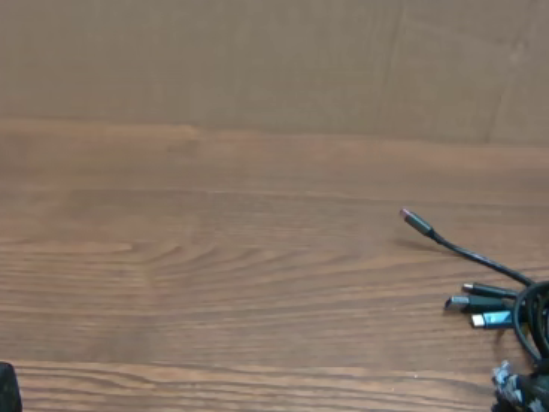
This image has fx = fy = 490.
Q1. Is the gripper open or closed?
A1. It can't be told for sure, because only dark shapes at the lower edges might be parts of the gripper.

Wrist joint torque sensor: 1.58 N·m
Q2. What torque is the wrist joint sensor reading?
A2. The wrist joint torque sensor reads 1.58 N·m.

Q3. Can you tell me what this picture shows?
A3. It shows a wood-grain surface with a bundle of dark cables at the right, a plain brown backdrop behind it, and a small black shape in the lower left corner.

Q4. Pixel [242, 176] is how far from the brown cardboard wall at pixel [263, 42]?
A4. Looks like 16.8 centimeters.

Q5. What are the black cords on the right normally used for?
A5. They are normally used to connect electronic devices for charging or data transfer.

